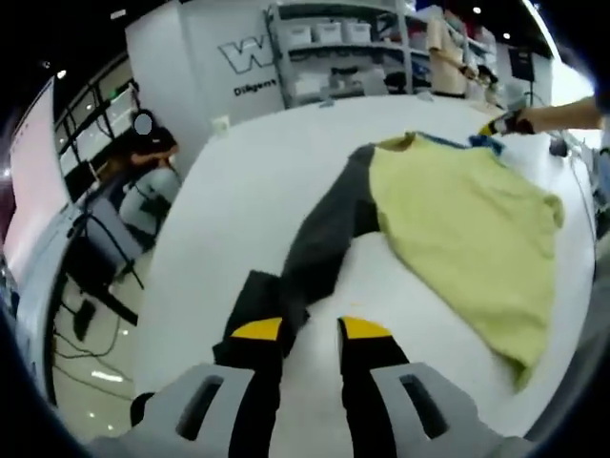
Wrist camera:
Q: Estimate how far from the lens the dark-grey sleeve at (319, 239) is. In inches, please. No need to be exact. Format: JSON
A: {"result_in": 7}
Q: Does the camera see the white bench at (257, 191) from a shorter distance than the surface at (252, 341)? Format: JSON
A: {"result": false}
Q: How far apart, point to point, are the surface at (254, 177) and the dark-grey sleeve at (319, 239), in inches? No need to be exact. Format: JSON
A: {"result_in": 9}
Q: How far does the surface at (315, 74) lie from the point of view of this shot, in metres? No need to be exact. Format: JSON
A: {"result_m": 1.79}
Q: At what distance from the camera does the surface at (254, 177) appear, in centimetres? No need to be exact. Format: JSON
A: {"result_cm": 37}
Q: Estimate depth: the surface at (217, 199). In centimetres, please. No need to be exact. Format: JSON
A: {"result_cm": 34}
